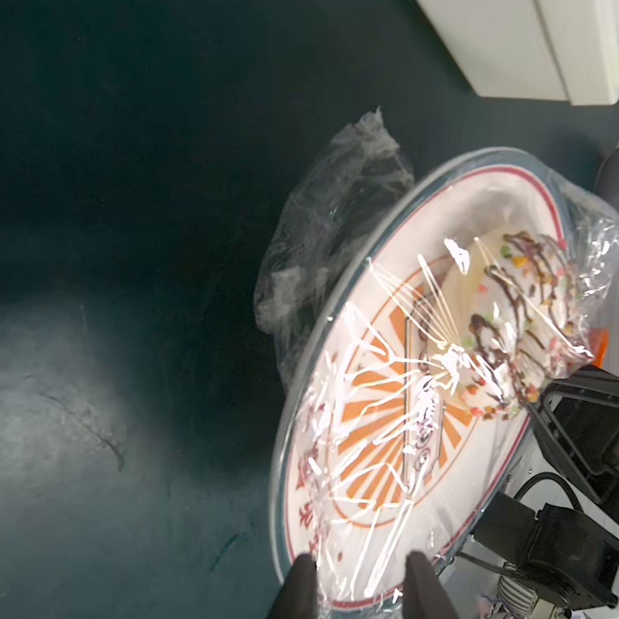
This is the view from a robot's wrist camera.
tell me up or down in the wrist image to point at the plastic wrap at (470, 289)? up
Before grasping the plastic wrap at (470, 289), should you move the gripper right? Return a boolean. true
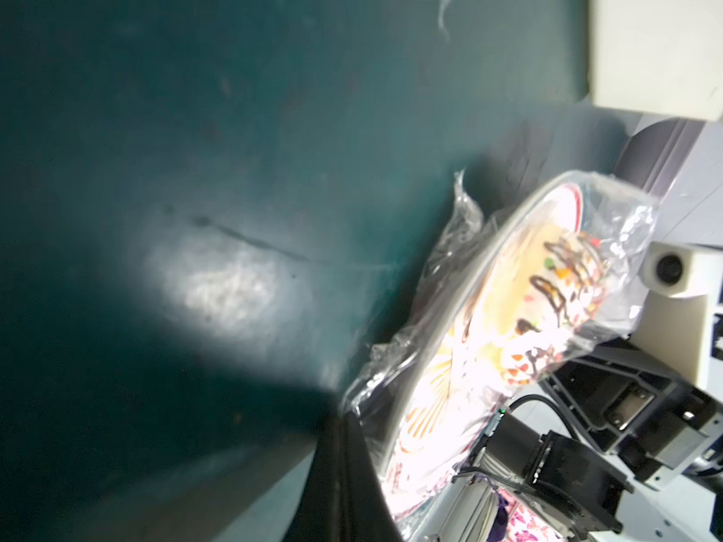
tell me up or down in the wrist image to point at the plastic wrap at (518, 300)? up
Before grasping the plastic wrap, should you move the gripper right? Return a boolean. true
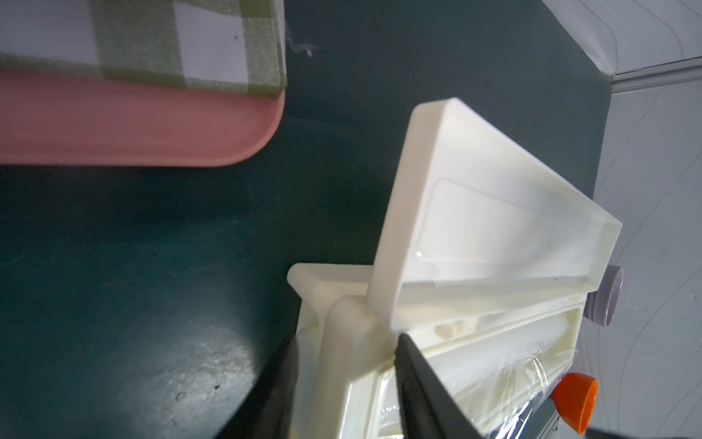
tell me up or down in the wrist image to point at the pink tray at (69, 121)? up
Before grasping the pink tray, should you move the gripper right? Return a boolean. false
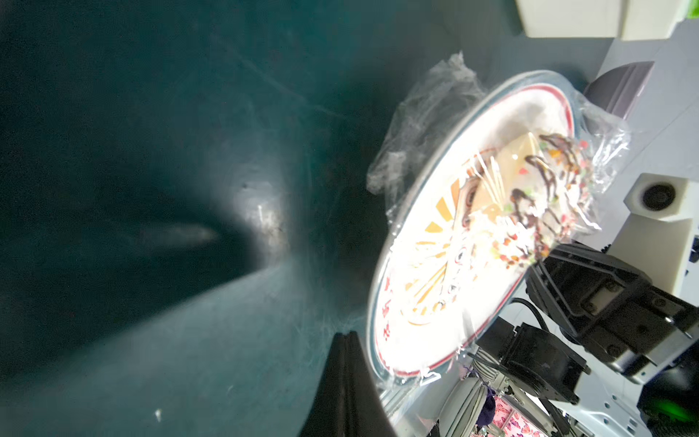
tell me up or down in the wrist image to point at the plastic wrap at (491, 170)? up
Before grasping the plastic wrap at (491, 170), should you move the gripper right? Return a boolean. true
